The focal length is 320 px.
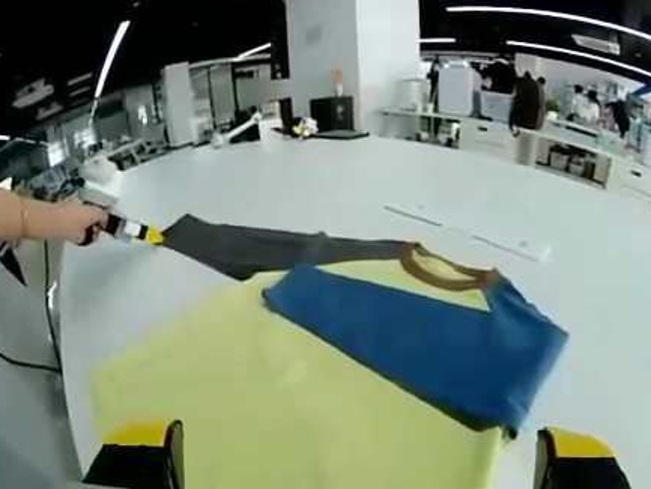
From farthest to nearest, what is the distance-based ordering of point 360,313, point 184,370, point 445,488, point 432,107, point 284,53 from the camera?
point 284,53 → point 432,107 → point 360,313 → point 184,370 → point 445,488

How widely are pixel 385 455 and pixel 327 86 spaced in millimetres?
3245

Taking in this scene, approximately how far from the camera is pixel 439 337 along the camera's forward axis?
0.27 meters

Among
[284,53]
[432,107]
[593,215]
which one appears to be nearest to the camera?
[593,215]

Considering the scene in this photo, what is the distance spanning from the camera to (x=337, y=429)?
0.21 meters

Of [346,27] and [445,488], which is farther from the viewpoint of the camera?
[346,27]

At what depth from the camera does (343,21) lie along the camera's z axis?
248.1cm

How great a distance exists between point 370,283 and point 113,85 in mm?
6404

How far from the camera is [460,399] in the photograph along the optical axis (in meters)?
0.21

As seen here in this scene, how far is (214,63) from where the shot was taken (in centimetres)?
523.3

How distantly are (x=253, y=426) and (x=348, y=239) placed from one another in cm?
30.2

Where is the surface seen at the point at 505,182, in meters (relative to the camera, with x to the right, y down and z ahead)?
(0.439, -0.164, 0.688)

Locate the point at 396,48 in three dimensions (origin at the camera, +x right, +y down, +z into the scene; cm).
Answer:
(67.0, -205.4, 280.2)

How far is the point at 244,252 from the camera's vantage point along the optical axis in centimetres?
46.3

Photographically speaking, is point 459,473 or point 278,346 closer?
point 459,473

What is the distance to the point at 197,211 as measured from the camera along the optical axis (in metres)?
0.66

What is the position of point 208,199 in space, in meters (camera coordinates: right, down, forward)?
(-0.284, -0.113, 0.733)

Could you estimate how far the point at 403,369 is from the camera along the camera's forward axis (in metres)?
0.25

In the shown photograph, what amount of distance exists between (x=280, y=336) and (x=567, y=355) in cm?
28.9

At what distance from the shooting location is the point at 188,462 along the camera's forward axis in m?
0.18

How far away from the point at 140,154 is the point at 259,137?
4376mm

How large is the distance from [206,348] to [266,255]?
181mm
